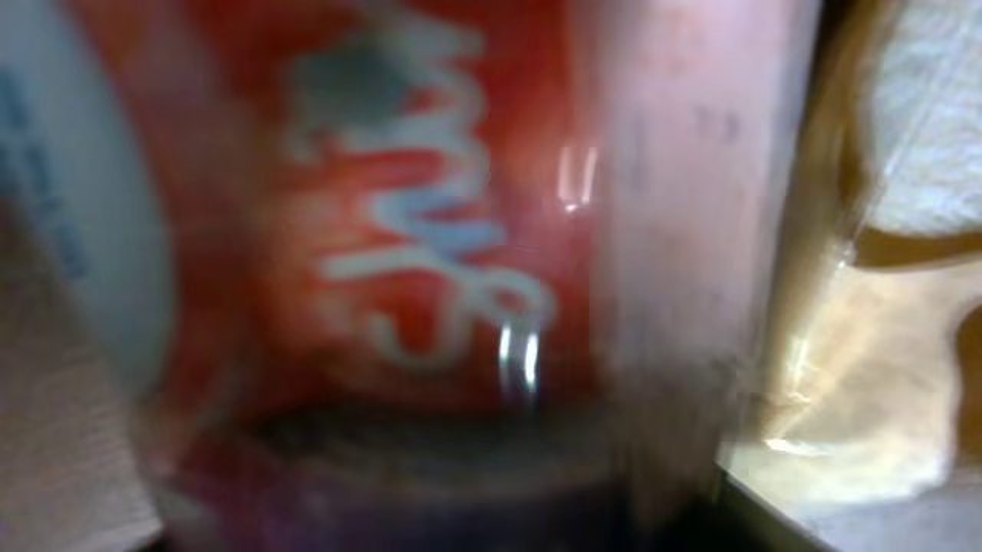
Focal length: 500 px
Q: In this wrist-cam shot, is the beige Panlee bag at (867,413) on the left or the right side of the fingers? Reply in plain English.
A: The lateral correction needed for the beige Panlee bag at (867,413) is to the right.
